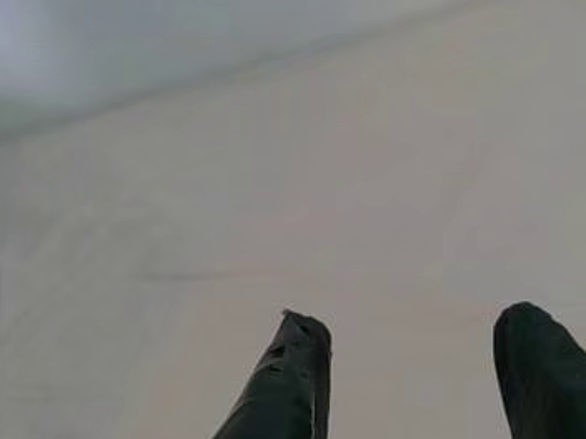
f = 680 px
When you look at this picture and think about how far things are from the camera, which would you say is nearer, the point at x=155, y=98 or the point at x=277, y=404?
point at x=277, y=404

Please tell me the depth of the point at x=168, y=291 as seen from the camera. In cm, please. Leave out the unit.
70.5

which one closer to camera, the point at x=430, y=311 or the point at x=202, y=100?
point at x=430, y=311

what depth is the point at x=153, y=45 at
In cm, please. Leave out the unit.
98.4

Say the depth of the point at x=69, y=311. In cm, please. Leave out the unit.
72.2

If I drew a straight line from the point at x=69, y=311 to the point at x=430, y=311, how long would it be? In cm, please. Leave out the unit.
37.8

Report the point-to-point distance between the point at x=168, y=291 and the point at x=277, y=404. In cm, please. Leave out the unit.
64.3

